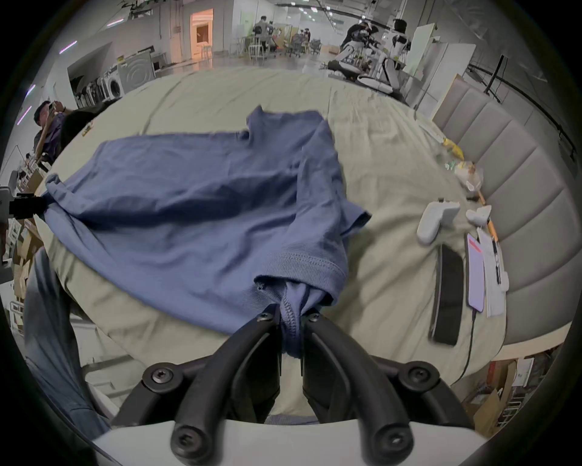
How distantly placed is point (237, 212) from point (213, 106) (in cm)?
35.6

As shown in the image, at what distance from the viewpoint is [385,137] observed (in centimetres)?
35.3

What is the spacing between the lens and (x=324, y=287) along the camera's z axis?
0.103 m

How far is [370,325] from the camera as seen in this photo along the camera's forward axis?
157mm

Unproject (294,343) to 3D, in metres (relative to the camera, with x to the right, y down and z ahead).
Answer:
(0.002, 0.065, 0.089)

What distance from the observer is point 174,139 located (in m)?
0.254

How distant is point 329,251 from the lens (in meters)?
0.121

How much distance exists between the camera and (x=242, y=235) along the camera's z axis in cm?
17.3

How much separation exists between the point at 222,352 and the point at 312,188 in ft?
0.579

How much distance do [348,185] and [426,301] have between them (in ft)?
0.673

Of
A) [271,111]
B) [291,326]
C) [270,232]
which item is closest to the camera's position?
[291,326]

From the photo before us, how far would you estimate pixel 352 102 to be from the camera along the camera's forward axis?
0.450m

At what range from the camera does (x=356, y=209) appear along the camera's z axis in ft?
0.596

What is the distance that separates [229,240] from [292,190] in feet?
0.312

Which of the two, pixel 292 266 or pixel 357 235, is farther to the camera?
pixel 357 235

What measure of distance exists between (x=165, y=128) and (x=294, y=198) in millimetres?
356

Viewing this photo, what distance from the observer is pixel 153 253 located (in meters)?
0.154

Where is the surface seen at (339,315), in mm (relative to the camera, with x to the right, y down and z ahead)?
(49, 84, 159)

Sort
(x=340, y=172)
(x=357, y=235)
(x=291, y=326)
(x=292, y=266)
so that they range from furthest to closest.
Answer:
(x=340, y=172)
(x=357, y=235)
(x=292, y=266)
(x=291, y=326)

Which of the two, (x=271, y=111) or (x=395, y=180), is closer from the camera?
(x=395, y=180)

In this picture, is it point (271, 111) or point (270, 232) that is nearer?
point (270, 232)

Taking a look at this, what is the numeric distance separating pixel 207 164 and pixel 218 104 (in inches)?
10.33

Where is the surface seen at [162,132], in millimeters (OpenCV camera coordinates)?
(-283, -222, 267)
